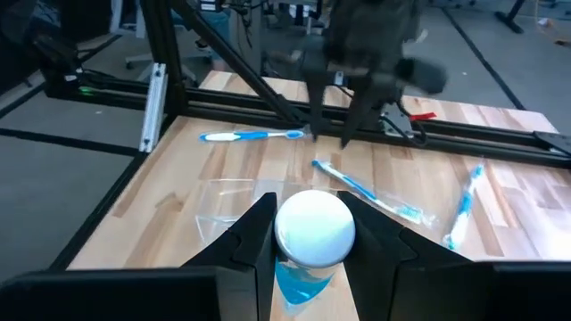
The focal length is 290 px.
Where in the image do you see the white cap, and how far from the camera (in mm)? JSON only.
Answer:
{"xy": [311, 222], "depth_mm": 81}

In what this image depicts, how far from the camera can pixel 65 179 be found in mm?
1472

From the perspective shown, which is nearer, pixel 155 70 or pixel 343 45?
pixel 343 45

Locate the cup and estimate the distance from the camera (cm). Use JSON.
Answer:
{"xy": [227, 204], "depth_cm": 41.9}

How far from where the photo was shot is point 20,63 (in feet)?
6.752

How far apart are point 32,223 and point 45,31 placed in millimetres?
1168

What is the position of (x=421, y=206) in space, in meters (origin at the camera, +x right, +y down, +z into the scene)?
(0.206, 0.071, 0.434)

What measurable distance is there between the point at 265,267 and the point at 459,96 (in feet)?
8.669

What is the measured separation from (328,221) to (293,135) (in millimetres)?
448

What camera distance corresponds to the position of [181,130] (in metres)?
0.532

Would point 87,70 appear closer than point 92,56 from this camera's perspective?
Yes

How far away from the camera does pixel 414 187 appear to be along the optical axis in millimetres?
462

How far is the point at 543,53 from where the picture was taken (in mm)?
2962

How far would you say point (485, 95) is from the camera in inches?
90.53

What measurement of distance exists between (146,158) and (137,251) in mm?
171

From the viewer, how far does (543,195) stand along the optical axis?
1.519 ft

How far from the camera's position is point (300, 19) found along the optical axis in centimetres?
265.2

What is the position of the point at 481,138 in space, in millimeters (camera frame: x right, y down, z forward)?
(369, -38, 540)

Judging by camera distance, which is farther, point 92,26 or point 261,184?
point 92,26
